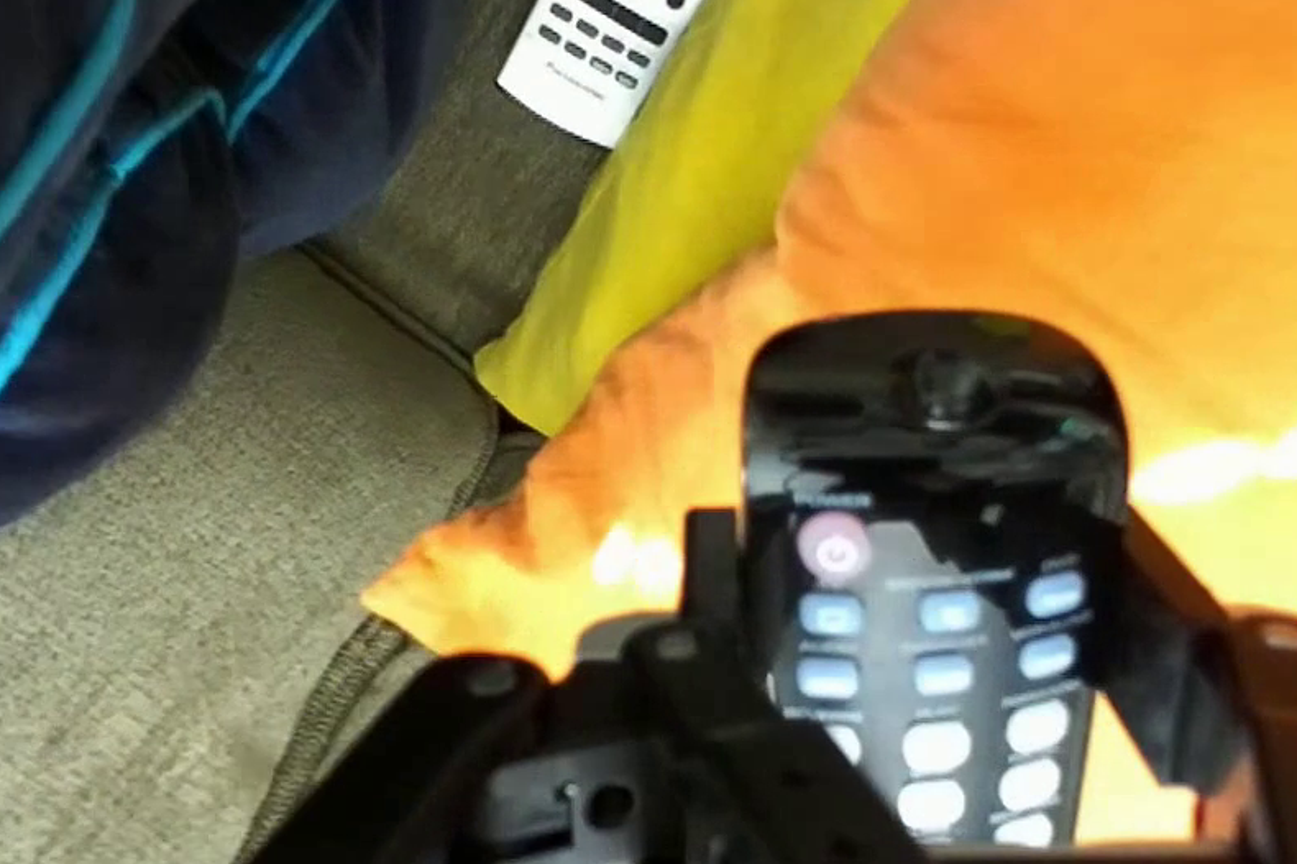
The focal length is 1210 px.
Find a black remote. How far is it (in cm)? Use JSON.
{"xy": [931, 547], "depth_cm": 14.2}
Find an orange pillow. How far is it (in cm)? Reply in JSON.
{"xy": [1289, 115], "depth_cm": 22.8}
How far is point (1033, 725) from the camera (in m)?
0.153
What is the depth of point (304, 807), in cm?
10.0
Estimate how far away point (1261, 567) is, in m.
0.257
